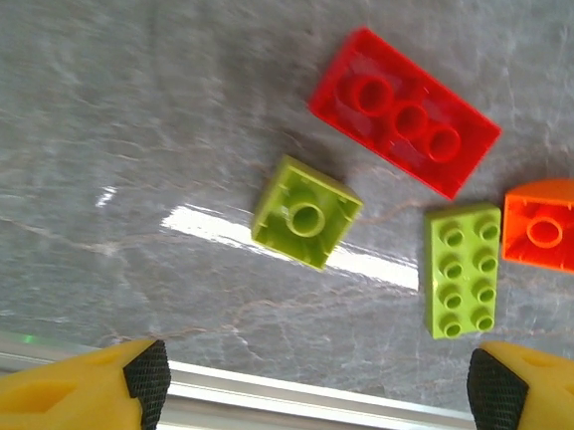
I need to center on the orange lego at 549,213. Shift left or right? Hmm, right.
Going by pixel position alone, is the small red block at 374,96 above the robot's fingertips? Yes.
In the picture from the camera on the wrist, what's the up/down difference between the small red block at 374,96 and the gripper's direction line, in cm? The small red block at 374,96 is 5.0 centimetres up.
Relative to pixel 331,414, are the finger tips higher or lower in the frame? The finger tips are higher in the frame.
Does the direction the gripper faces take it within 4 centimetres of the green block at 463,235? No.
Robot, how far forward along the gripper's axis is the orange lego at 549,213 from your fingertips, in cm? Around 7.8 centimetres forward.
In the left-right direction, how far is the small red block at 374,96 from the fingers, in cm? 1.9 centimetres right.
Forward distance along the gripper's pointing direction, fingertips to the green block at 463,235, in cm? Roughly 7.9 centimetres ahead of the tips.
